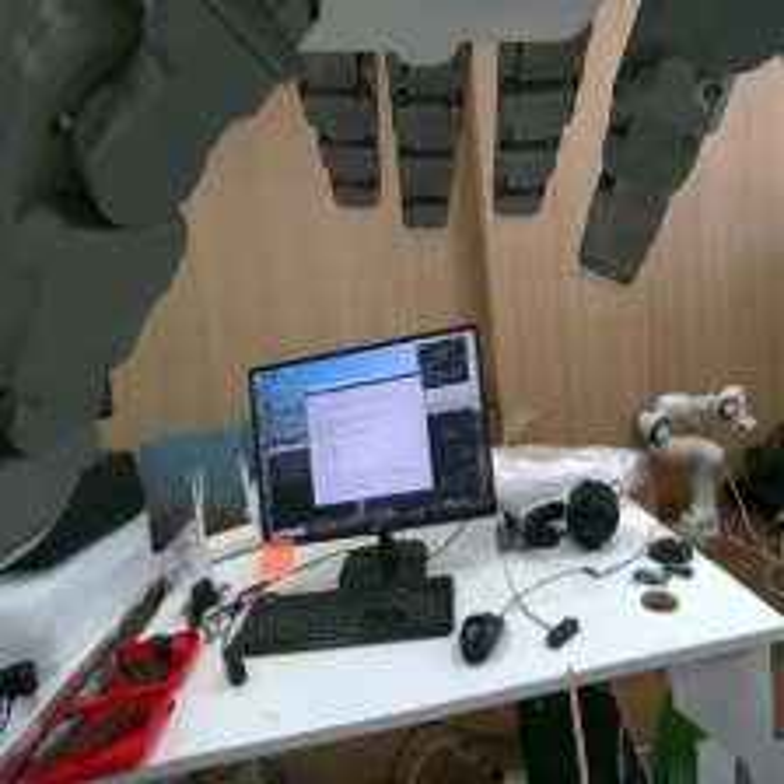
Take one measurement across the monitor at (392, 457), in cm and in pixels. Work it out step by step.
Actual span ~ 52.1 cm
Edges: (260, 471), (486, 448)
Apparent span = sqrt((486 - 260)**2 + (471 - 448)**2) = 227 px
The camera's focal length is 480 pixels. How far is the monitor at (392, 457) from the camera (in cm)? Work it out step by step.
Distance = focal length * actual span / apparent span = 480 * 52.1 / 227 = 110.2 cm
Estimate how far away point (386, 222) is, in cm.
276.3
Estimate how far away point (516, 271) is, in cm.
259.2
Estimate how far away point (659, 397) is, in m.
2.575
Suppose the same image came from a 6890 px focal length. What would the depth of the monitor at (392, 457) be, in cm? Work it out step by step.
Distance = focal length * actual span / apparent span = 6890 * 52.1 / 227 = 1581.4 cm
